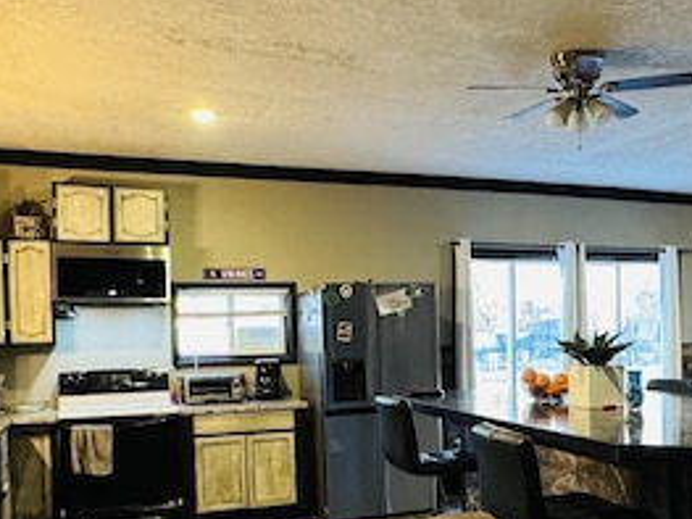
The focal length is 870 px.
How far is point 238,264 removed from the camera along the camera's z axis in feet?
22.3

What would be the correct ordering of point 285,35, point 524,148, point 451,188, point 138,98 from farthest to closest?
1. point 451,188
2. point 524,148
3. point 138,98
4. point 285,35

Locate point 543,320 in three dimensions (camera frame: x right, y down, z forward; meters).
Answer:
(1.78, 0.55, 7.69)

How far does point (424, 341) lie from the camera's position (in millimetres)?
6475

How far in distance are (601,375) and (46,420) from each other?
380 centimetres

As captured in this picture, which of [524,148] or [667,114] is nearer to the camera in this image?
[667,114]

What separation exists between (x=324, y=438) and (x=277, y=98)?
248cm

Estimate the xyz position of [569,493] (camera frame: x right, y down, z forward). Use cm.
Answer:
(83, 87, 309)

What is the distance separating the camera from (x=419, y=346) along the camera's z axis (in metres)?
6.45

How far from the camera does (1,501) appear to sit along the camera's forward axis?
5308 mm

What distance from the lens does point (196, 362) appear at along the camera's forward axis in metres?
6.69

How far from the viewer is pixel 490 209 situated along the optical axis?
24.5ft

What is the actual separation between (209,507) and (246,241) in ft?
6.50

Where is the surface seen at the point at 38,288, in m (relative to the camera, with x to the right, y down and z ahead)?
(-1.97, 0.22, 6.20)

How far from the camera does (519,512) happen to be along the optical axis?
2608 mm

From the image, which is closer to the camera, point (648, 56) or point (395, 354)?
point (648, 56)

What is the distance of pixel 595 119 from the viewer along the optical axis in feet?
13.3

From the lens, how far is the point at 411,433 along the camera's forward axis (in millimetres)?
3625

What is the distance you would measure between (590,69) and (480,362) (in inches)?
156

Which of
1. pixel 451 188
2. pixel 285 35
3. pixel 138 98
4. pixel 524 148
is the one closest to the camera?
pixel 285 35

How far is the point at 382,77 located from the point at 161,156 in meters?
2.59

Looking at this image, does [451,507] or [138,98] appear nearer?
[138,98]

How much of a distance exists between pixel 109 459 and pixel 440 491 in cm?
226
